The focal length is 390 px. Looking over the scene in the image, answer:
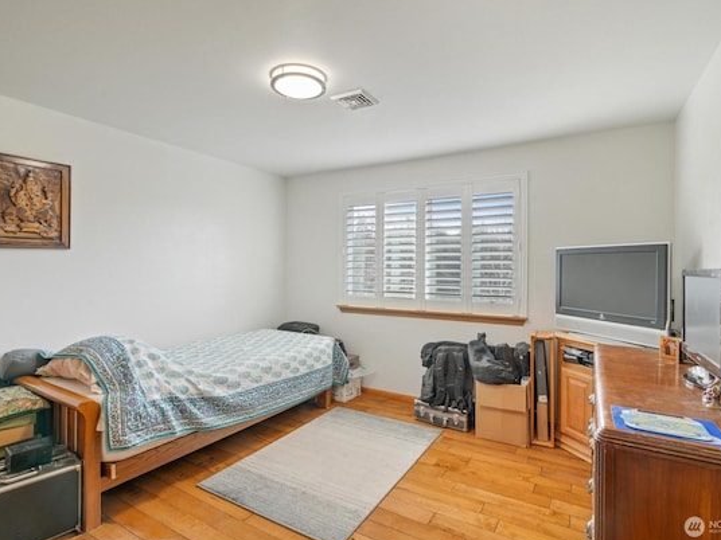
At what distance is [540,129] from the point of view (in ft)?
10.4

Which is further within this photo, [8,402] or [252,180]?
[252,180]

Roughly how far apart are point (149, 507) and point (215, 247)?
2.38m

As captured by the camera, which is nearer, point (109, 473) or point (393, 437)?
point (109, 473)

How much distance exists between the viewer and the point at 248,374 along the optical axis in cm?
297

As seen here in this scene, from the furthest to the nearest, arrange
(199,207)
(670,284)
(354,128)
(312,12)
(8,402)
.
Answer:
1. (199,207)
2. (354,128)
3. (670,284)
4. (8,402)
5. (312,12)

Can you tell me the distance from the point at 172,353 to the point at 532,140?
360 cm

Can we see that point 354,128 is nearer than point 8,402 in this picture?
No

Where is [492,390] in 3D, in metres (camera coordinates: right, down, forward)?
(1.05, 0.96, 3.14)

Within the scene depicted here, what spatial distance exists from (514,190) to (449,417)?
209cm

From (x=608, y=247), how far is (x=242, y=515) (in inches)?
114

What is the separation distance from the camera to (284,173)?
468 cm

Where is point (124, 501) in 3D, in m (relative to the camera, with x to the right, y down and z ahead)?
(-1.40, 1.37, 2.31)

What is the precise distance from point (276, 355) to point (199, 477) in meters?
1.05

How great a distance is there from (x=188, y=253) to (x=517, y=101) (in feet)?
10.1

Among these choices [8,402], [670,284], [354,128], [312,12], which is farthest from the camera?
[354,128]

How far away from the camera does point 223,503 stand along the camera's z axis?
7.57 feet

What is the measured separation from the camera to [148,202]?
3356mm

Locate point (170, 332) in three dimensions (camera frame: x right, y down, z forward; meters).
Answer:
(-1.75, 0.57, 3.55)

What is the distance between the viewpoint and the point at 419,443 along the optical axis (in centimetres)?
308

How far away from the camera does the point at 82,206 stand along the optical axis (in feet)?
9.50

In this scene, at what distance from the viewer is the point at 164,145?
3.48 m

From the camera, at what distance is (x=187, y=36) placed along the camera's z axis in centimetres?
185
